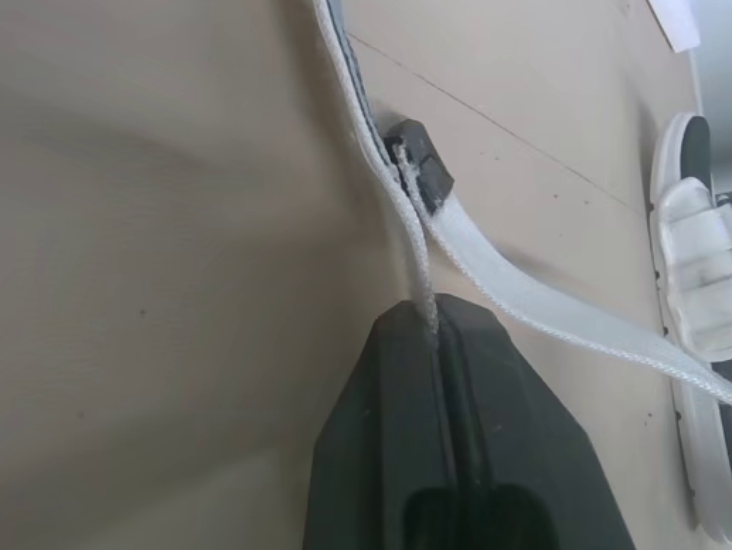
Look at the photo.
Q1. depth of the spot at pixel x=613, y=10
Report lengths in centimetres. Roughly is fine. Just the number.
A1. 34

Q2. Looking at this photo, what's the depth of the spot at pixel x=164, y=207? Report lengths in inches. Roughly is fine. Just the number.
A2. 3

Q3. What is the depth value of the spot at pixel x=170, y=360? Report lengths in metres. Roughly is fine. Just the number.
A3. 0.08

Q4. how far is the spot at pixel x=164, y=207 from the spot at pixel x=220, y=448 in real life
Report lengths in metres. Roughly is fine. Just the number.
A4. 0.03

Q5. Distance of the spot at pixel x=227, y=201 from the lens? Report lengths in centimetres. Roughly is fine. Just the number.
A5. 9

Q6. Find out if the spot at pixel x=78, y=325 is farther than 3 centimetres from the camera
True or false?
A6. true

